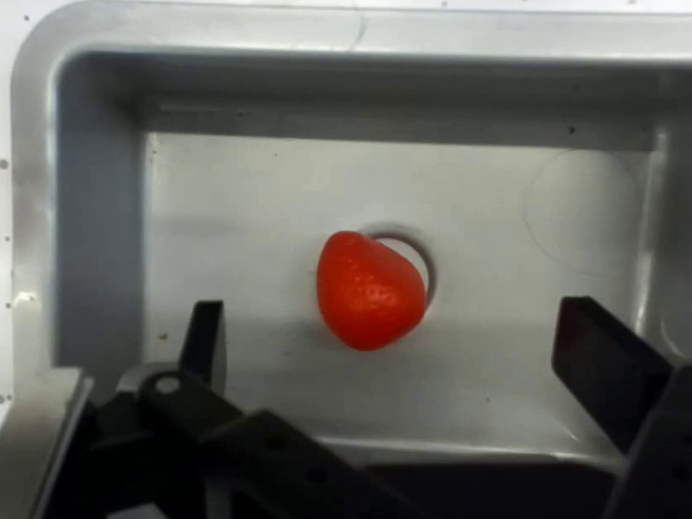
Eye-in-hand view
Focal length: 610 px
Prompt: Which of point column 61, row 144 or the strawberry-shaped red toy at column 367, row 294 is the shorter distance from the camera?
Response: point column 61, row 144

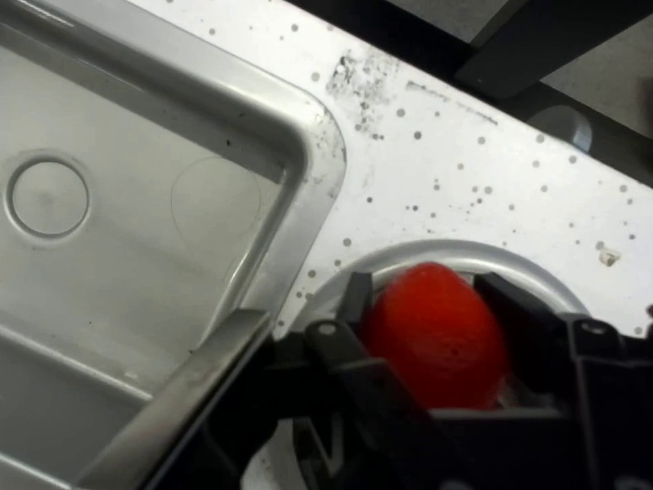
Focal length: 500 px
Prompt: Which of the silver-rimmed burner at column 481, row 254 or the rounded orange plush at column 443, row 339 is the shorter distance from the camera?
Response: the rounded orange plush

